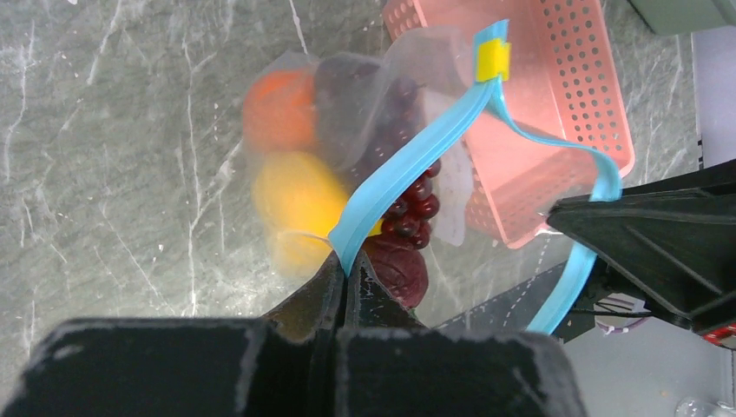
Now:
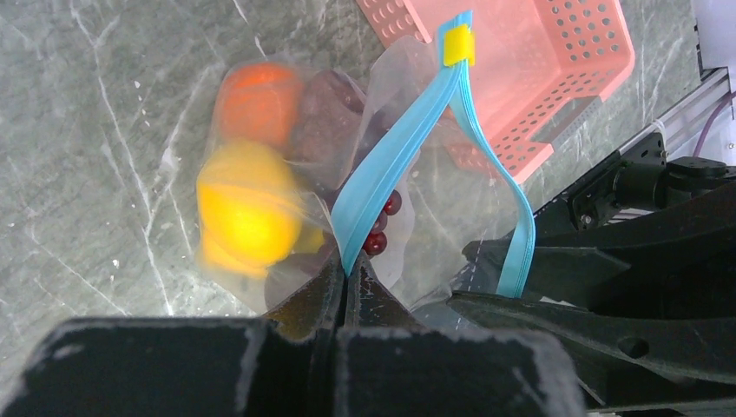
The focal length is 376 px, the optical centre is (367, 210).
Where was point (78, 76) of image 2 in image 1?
[173, 91]
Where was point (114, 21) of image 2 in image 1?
[211, 55]
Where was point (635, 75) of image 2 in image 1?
[639, 173]
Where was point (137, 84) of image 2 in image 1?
[216, 106]
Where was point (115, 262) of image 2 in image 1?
[160, 247]
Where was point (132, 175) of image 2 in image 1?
[193, 177]
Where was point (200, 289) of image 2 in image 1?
[222, 285]
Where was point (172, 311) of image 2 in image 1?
[195, 299]
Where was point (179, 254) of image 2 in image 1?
[213, 250]
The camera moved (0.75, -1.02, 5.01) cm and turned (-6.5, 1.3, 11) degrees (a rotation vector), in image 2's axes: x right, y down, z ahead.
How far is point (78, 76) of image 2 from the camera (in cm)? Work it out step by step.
In image 1: (173, 91)
Lens distortion: small
Without the rotation = (173, 91) rotated by (6.5, -1.3, -11) degrees = (130, 83)
Shift in x = 130 - 78 = 52 px
Pixels from centre = 130 - 367 = -237 px
Depth = (focal length * move right - pixels from centre * move ahead) / shift = (376 * 0.75 - (-237) * 5.01) / 52 = (282 - (-1187.37)) / 52 = 1469.37 / 52 = 28.3 cm
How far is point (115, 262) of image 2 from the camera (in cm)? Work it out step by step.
In image 1: (160, 247)
Lens distortion: small
Without the rotation = (160, 247) rotated by (6.5, -1.3, -11) degrees = (158, 244)
Shift in x = 158 - 115 = 43 px
Pixels from centre = 158 - 367 = -209 px
Depth = (focal length * move right - pixels from centre * move ahead) / shift = (376 * 0.75 - (-209) * 5.01) / 43 = (282 - (-1047.09)) / 43 = 1329.09 / 43 = 30.9 cm
